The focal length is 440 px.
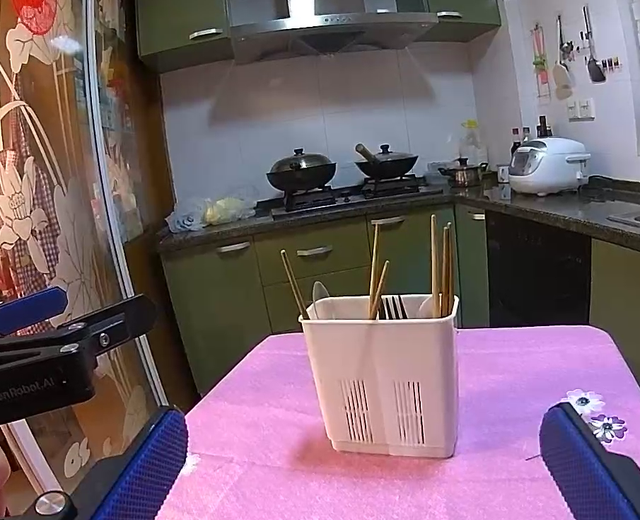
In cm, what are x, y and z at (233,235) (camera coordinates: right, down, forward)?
(-35.0, -10.2, 174.8)

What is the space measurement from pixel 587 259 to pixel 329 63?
1.708 m

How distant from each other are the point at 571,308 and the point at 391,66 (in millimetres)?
1681

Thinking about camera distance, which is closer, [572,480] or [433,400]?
[572,480]

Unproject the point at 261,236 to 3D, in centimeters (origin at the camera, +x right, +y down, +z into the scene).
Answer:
(-23.8, -9.6, 176.2)

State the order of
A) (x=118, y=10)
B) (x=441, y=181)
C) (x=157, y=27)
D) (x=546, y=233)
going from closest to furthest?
(x=546, y=233) < (x=118, y=10) < (x=157, y=27) < (x=441, y=181)

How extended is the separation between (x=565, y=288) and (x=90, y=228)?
54.36 inches

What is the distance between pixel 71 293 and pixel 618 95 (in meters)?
1.937

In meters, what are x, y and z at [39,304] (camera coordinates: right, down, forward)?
(-0.182, 0.025, 0.239)

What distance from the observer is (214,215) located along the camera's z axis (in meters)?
1.913

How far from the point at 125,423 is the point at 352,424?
3.016 ft

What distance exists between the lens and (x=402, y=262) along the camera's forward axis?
73.37 inches

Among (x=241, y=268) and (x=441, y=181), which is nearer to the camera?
(x=241, y=268)

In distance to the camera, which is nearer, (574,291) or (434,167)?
(574,291)

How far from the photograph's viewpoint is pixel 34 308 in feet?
0.766

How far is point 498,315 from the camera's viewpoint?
159.0 cm

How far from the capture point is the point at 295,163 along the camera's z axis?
187.4 centimetres

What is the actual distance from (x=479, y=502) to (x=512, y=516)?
35mm

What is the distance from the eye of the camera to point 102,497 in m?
0.076

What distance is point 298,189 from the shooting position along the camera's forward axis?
194.8cm

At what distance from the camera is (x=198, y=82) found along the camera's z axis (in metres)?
2.113

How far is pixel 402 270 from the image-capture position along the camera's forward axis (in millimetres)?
1871

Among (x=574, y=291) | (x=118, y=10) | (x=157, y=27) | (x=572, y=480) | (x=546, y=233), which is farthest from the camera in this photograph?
(x=157, y=27)
